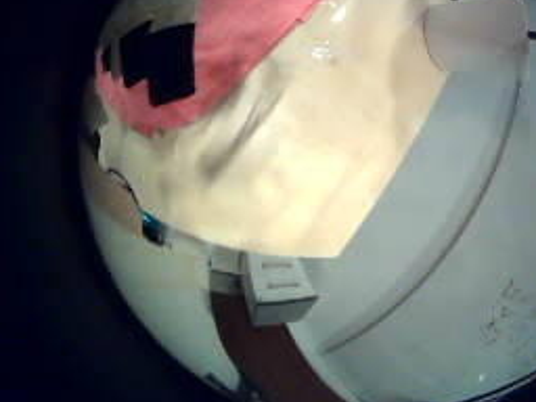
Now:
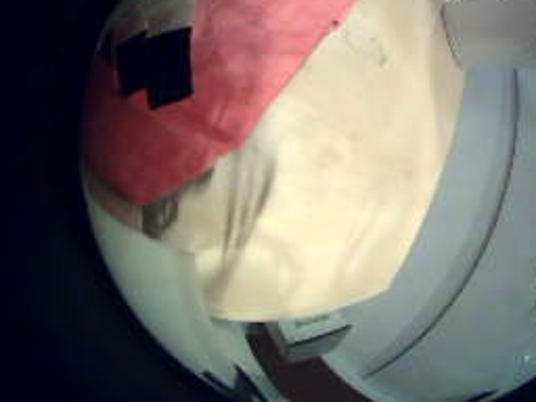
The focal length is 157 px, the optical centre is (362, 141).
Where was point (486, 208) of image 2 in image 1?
[459, 211]
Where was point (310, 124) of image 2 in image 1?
[270, 105]
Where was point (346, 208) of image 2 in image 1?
[293, 169]
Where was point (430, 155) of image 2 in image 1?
[385, 145]
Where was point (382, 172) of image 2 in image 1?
[327, 149]
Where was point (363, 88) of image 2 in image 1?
[314, 83]
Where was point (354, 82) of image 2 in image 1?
[307, 78]
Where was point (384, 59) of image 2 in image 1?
[337, 60]
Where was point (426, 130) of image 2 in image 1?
[381, 122]
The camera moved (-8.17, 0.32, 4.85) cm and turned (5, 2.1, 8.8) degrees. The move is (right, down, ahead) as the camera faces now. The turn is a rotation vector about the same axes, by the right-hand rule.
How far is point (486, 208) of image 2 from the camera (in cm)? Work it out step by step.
Same point in image 1: (459, 211)
Lens distortion: too large to triangulate
Estimated depth ≈ 53.0 cm
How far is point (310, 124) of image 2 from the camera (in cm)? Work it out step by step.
Same point in image 1: (270, 105)
Lens distortion: too large to triangulate
Estimated depth ≈ 12.3 cm
